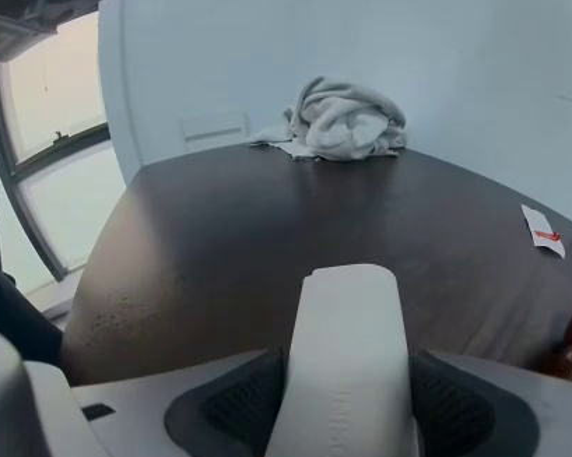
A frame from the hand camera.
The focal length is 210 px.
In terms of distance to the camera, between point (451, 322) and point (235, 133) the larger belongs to point (235, 133).
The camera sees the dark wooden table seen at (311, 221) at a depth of 28.3 centimetres.
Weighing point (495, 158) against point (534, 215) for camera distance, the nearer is point (534, 215).
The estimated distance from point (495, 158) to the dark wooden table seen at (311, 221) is 54.1 centimetres.
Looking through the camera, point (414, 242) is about 22.6 centimetres away.
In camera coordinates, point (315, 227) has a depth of 27.0 centimetres.
